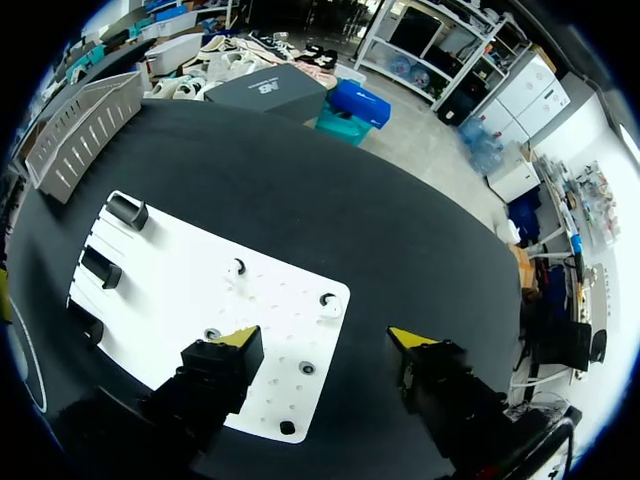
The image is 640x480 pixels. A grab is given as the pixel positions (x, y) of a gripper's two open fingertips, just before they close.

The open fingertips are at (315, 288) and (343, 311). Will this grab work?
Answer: No

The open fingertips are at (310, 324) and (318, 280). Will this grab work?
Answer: No

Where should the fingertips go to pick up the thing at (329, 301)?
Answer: [[329, 282], [329, 318]]

